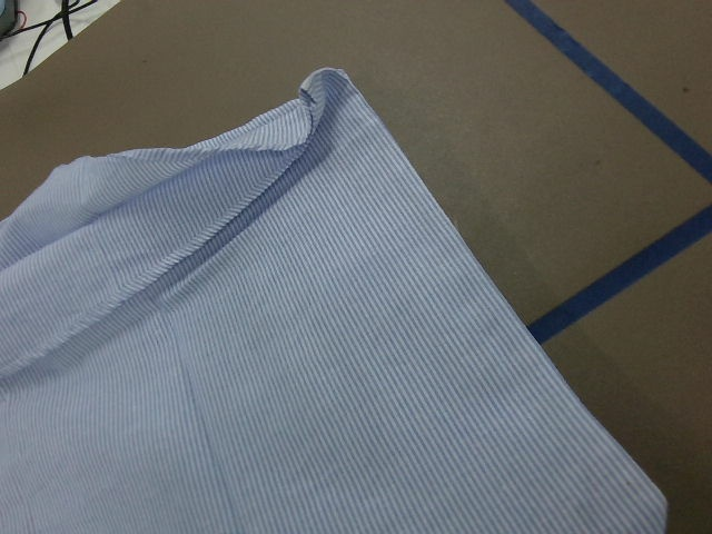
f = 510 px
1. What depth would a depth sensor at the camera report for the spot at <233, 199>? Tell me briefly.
30.2 centimeters.
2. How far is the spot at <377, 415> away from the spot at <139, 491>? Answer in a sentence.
That's roughly 13.2 centimeters.
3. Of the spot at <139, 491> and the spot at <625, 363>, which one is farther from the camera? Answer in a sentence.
It would be the spot at <139, 491>.
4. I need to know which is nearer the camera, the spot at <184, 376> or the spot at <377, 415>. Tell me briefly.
The spot at <377, 415>, I think.
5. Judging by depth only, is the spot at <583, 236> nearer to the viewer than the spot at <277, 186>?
Yes
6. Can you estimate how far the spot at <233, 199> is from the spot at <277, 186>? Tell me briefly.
Best guess: 2.9 centimeters.
